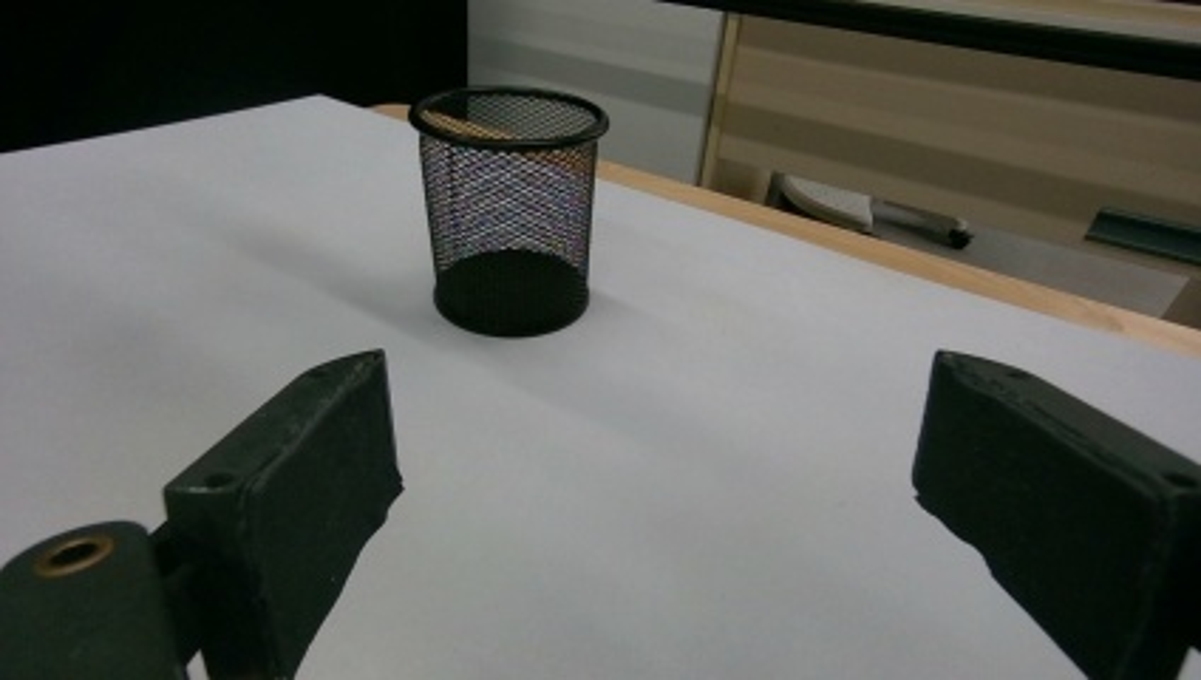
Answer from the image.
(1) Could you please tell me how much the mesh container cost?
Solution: I'm sorry, but I can't tell its price from the photo.
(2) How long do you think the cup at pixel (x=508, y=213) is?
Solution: 5.0 inches
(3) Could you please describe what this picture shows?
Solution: A black mesh cup stands on a white surface with a wooden edge behind it, seen between the two dark jaws of a gripper.
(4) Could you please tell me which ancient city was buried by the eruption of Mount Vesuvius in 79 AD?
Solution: Pompeii, along with nearby Herculaneum.
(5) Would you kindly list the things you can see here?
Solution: I can see a black mesh holder, a white-covered table with a wooden edge, and two dark gripper jaws.
